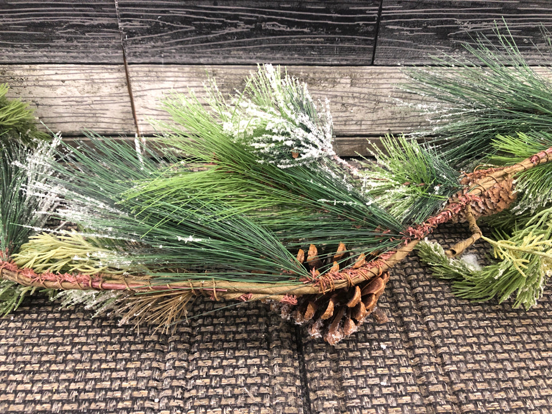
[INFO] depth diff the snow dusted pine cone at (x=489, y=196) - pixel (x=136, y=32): -2.7 inches
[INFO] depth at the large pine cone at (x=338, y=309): 13.5 inches
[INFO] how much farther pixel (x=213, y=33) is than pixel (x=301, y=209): 3.5 inches
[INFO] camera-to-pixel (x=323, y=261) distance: 13.9 inches
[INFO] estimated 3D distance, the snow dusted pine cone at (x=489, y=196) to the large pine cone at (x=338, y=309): 5.4 inches
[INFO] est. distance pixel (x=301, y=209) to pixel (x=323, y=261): 1.5 inches
